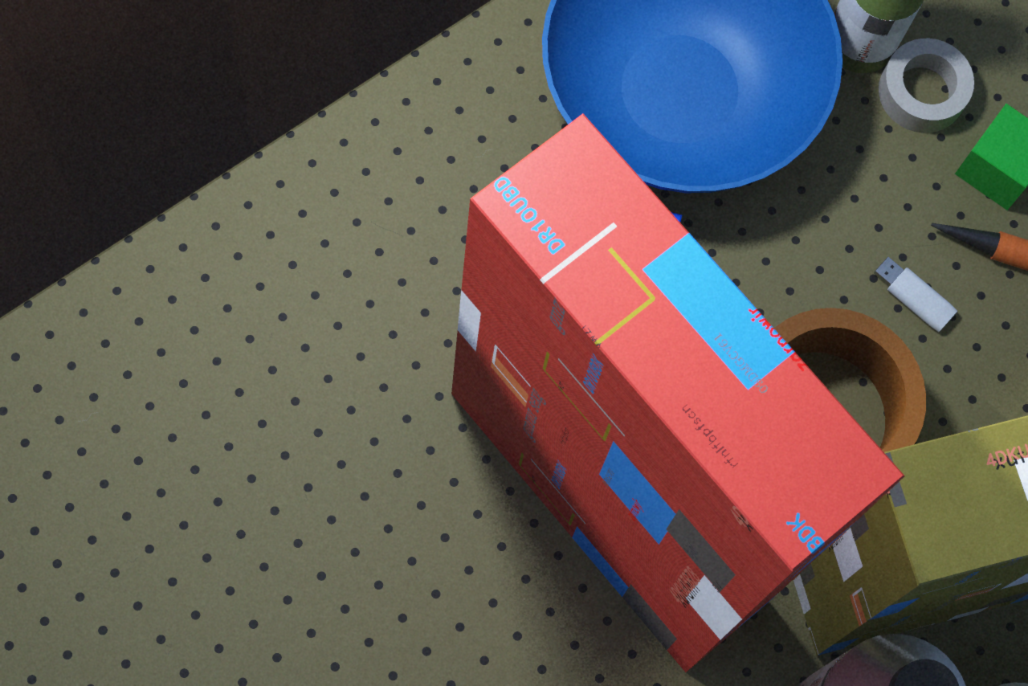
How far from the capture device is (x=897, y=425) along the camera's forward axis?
1079 mm

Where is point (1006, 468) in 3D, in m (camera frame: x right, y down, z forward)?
(0.218, 0.056, 0.883)

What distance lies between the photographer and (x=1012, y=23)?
119.2cm

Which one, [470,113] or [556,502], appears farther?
[470,113]

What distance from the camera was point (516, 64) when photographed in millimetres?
1167

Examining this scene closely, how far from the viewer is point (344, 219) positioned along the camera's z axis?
1133mm

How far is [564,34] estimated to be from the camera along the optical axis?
3.733 ft

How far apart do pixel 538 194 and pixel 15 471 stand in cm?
40.6

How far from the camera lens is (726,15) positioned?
1171mm

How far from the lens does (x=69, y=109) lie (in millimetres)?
1364

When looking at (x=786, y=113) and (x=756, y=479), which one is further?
(x=786, y=113)

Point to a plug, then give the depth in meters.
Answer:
(915, 294), 1.131 meters

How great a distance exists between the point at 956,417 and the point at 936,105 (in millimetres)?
182

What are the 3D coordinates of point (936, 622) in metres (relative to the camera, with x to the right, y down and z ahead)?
(0.228, 0.151, 1.078)

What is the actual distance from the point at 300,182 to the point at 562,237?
1.174 ft

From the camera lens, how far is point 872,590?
3.077 ft

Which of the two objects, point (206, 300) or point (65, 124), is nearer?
point (206, 300)

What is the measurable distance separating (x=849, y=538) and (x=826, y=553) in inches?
1.93
